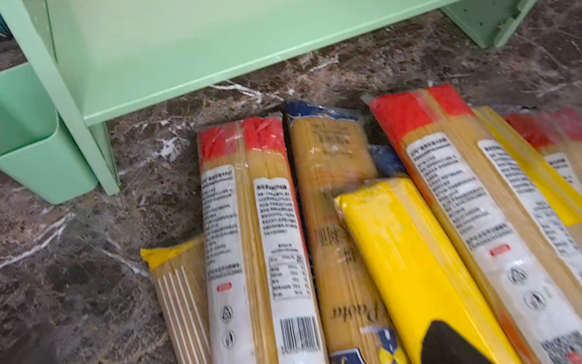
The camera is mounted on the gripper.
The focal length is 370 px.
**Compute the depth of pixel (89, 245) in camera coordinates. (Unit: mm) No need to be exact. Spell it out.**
three hundred forty-three millimetres

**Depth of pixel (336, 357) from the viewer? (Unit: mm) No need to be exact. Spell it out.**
two hundred eighty-five millimetres

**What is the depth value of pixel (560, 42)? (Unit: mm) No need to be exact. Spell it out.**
five hundred thirty-three millimetres

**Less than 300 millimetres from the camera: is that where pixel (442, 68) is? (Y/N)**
N

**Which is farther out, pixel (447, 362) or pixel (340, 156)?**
pixel (340, 156)

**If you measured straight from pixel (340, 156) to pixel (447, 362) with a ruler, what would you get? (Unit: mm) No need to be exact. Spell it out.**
two hundred seventy millimetres

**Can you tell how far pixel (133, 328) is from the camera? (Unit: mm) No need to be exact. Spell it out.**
three hundred nineteen millimetres

